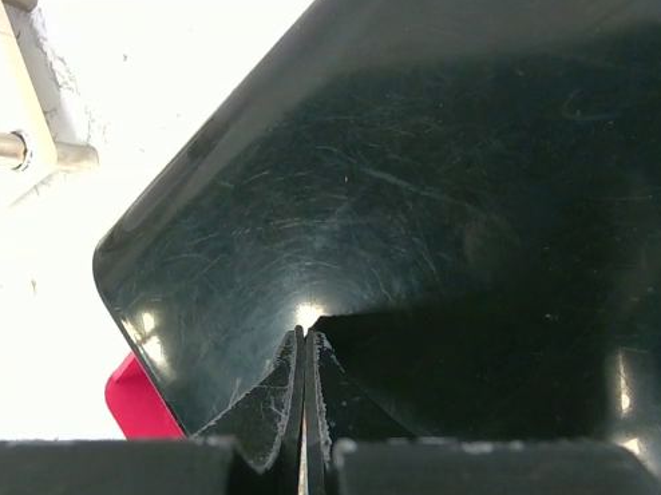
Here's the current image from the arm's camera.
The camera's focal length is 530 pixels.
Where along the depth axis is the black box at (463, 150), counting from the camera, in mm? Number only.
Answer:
133
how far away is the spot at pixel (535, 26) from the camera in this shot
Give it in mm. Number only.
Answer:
124
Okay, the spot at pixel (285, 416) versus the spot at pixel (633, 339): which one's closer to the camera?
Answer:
spot at pixel (285, 416)
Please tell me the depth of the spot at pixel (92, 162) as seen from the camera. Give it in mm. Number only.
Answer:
427
